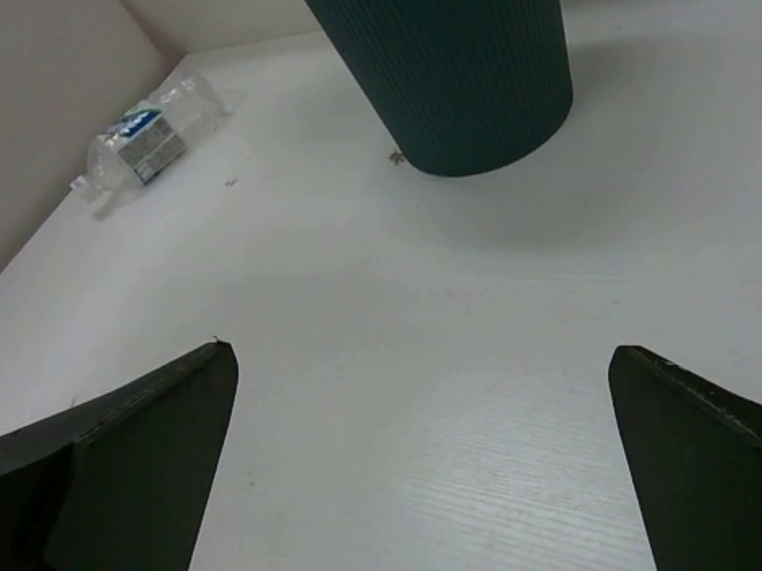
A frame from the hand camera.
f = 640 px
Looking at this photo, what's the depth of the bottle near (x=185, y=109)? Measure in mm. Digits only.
763
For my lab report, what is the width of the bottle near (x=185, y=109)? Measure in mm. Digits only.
72
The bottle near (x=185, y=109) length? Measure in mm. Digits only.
208
